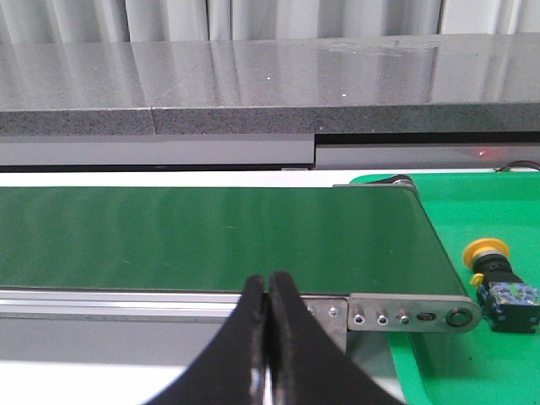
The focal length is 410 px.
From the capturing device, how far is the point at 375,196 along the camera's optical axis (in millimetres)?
379

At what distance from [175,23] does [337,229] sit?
945mm

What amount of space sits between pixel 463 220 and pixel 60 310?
1.314 ft

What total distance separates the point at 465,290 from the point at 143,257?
22.2 cm

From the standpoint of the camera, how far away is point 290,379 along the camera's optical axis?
0.221ft

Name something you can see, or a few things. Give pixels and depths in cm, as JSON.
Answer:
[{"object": "green tray", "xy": [472, 371], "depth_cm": 29.0}, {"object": "green belt", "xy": [211, 240], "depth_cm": 32.6}, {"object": "button", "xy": [496, 278], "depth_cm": 33.2}]

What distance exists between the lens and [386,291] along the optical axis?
0.265m

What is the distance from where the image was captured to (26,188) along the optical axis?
416 millimetres

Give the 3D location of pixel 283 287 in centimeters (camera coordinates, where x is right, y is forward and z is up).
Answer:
(0.4, 10.2, -2.3)

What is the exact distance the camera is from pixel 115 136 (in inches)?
22.84

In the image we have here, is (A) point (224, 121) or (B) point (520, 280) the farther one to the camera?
(A) point (224, 121)

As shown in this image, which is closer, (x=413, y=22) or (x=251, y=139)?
(x=251, y=139)

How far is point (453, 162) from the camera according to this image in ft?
1.895

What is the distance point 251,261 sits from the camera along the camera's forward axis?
30.1 centimetres

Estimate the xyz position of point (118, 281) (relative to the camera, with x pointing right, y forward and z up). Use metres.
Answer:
(-0.101, 0.285, -0.060)

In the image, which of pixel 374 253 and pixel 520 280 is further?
pixel 520 280

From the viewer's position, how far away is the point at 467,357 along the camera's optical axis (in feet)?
0.987

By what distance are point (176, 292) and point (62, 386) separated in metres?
0.112
